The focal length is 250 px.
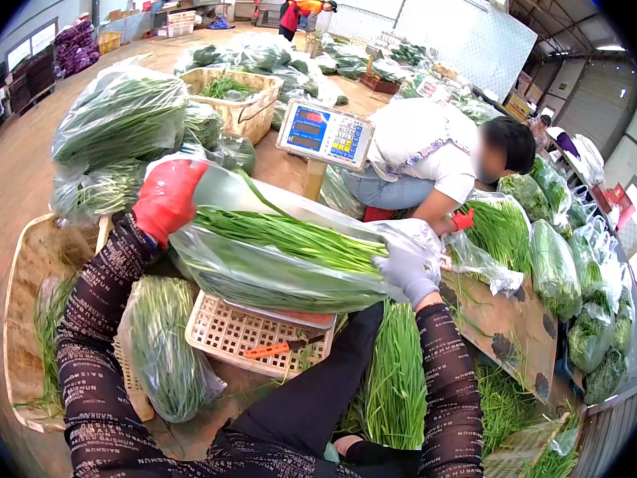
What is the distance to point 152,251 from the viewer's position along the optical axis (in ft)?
0.797

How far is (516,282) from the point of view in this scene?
855 millimetres

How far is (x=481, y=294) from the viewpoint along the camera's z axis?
866mm

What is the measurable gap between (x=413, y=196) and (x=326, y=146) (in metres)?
0.405

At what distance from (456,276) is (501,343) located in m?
0.393

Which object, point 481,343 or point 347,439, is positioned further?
point 481,343

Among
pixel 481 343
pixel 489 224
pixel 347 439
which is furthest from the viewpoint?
pixel 489 224

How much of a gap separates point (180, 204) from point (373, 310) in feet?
2.072

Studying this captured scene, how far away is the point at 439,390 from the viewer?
0.253 metres

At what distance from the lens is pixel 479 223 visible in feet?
2.911

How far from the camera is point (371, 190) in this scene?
87.1cm

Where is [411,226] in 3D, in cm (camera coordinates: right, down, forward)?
(15.3, -2.1, 38.1)

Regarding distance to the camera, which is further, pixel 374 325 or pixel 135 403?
pixel 374 325

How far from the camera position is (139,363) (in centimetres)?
44.6

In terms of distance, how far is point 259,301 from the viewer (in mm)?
532

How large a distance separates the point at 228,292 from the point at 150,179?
32.3 cm

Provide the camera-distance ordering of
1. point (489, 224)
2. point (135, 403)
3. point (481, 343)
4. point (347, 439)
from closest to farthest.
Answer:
1. point (135, 403)
2. point (347, 439)
3. point (481, 343)
4. point (489, 224)

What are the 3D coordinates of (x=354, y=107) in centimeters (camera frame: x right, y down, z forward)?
(30.1, -108.3, 178.7)

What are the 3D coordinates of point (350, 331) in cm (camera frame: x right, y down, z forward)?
(9.5, 26.9, 67.5)

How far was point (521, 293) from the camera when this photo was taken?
897 mm

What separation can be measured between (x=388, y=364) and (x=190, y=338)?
566 mm

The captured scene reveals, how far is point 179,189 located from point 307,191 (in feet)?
1.679
